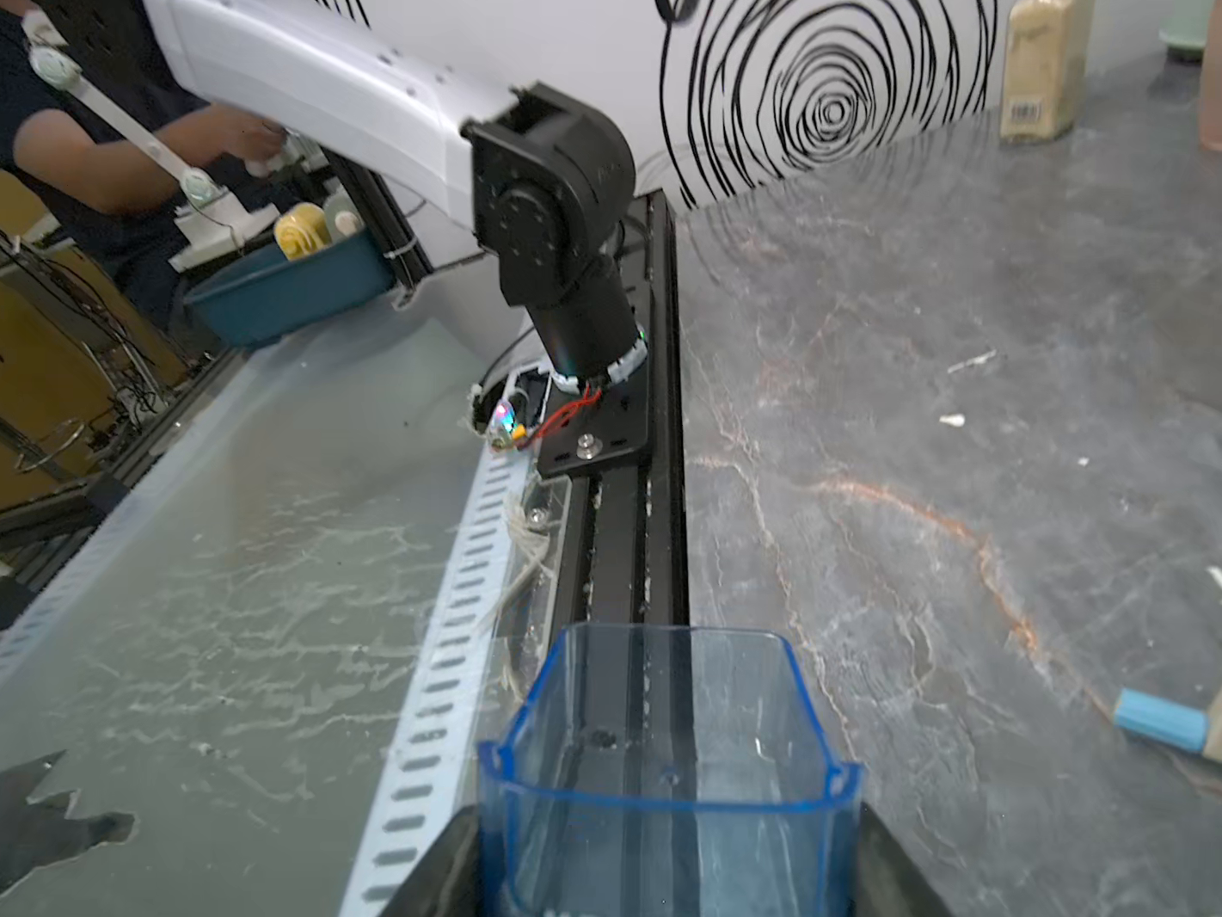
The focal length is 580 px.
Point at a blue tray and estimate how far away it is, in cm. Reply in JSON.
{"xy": [268, 295], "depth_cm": 63.8}
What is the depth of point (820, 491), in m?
0.276
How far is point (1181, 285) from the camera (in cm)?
29.3
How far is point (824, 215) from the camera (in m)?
0.471
